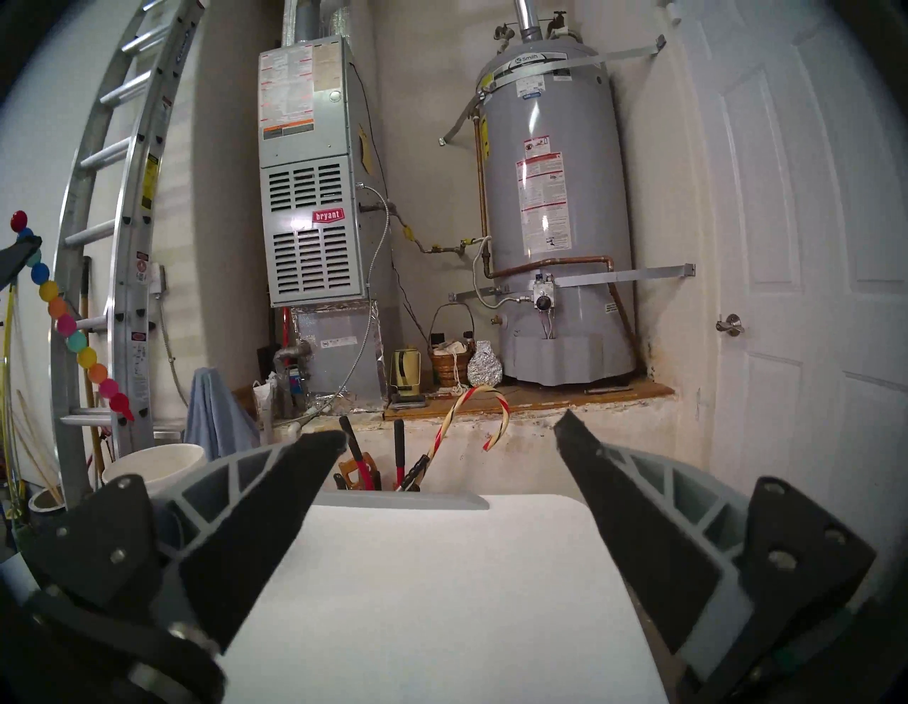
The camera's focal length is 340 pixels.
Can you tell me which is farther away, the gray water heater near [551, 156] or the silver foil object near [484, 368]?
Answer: The silver foil object
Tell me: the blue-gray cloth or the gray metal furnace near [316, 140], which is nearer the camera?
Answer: The blue-gray cloth
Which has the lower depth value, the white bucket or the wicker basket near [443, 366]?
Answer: The white bucket
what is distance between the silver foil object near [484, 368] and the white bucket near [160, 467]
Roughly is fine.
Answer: 137 centimetres
